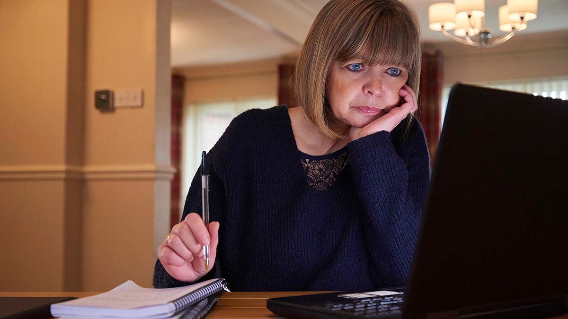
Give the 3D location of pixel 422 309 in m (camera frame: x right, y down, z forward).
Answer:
(0.13, 0.14, 0.53)

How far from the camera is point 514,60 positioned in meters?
6.22

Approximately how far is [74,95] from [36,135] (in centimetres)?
30

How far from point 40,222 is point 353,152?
2403 mm

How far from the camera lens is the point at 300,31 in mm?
5531

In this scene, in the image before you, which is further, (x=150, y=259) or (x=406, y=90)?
(x=150, y=259)

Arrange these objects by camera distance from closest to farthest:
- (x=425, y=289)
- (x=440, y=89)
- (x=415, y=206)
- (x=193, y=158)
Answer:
(x=425, y=289)
(x=415, y=206)
(x=440, y=89)
(x=193, y=158)

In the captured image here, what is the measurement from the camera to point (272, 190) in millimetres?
1187

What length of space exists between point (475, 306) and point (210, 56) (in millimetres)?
6802

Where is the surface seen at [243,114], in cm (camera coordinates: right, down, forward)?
(-9, -10, 127)

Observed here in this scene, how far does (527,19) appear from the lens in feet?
12.6

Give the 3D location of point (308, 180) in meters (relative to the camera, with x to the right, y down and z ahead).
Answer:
(0.05, 0.05, 1.22)

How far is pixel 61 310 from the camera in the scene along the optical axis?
25.5 inches

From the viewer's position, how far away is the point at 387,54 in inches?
44.4

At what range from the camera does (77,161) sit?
310 centimetres

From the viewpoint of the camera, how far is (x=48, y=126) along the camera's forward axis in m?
3.03

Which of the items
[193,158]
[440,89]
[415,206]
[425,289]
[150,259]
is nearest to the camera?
[425,289]

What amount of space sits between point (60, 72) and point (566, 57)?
5.25 meters

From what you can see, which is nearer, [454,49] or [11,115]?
[11,115]

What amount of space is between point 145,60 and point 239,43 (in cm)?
354

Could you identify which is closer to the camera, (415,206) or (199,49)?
(415,206)

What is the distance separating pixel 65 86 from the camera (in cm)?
302

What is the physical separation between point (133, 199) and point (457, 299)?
2.66 m
